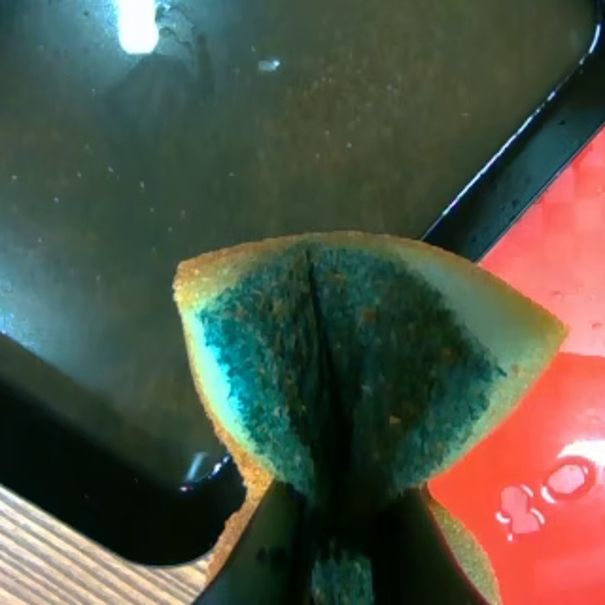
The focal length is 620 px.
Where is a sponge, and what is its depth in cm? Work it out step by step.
Location: (369, 348)
Edges: (218, 434), (525, 391)
Span in the image = √((525 − 218)² + (434 − 391)²) = 310 px
Actual span ≈ 4.2 cm
Distance from the camera = focal length × actual span / span in the image = 620 × 4.2 / 310 = 8.4 cm
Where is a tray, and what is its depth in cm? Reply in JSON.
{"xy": [104, 101], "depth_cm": 21.2}
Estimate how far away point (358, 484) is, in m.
0.074
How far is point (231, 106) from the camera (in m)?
0.216
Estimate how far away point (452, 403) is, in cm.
7.8
